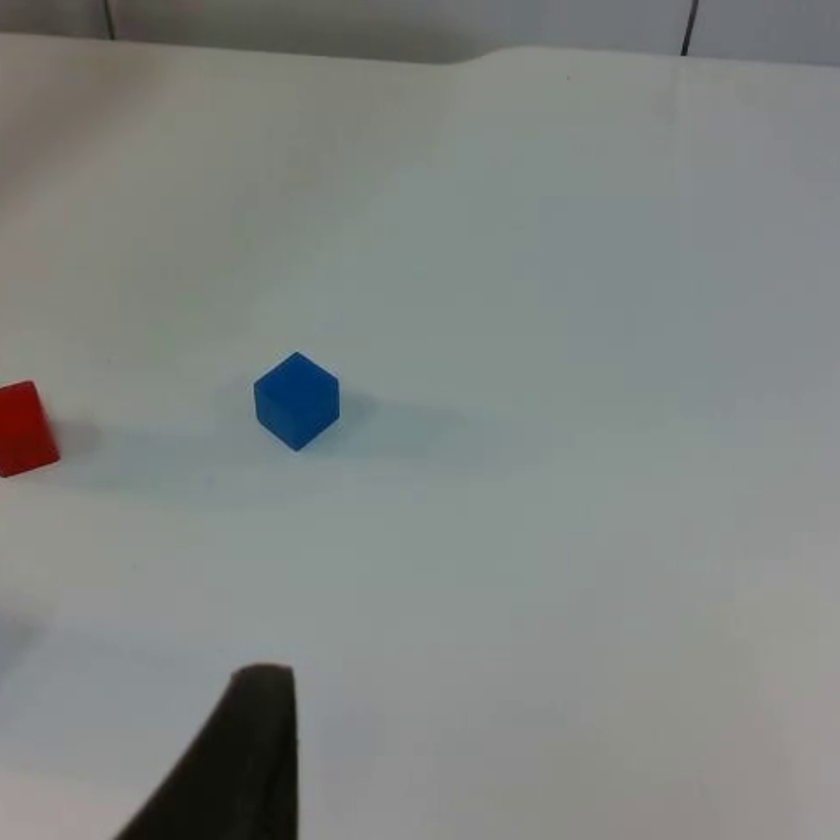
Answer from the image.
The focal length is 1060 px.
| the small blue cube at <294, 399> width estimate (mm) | 41 |
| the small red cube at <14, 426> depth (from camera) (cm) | 48 |
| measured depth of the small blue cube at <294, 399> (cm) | 49 |
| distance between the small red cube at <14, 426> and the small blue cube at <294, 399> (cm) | 13 |
